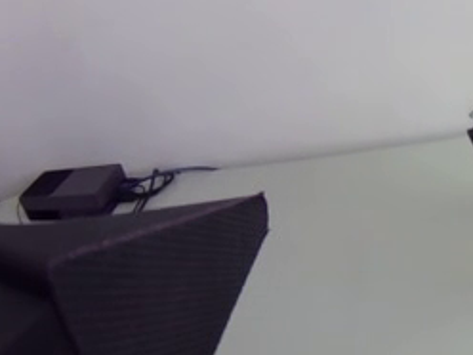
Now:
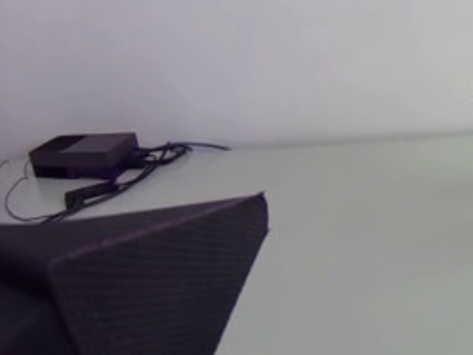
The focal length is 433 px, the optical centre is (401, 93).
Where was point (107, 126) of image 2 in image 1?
[93, 159]
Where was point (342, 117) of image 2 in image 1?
[328, 127]
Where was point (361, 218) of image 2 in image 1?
[360, 253]
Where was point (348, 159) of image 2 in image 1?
[339, 175]
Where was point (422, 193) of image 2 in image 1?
[418, 218]
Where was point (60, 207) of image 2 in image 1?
hidden
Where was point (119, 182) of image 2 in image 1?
hidden
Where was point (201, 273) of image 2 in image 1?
on the gripper
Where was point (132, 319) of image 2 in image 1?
on the gripper
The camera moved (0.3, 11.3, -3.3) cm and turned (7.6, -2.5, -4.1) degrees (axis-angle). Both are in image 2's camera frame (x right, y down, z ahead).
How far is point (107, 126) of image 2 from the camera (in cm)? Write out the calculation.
Same point in image 1: (93, 159)
Lens distortion: too large to triangulate
Depth ≈ 80.1 cm
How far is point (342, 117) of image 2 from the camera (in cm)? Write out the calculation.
Same point in image 1: (328, 127)
Lens distortion: small
With the camera's turn undone = (328, 127) rotated by (-7.6, 2.5, 4.1) degrees = (342, 181)
Parallax in y = 181 - 117 = 64 px
Pixels from centre = 181 - 93 = 88 px
Depth = (focal length * move down - pixels from centre * move ahead) / parallax = (433 * 11.3 - 88 * (-3.3)) / 64 = (4892.9 - (-290.4)) / 64 = 5183.3 / 64 = 81.0 cm
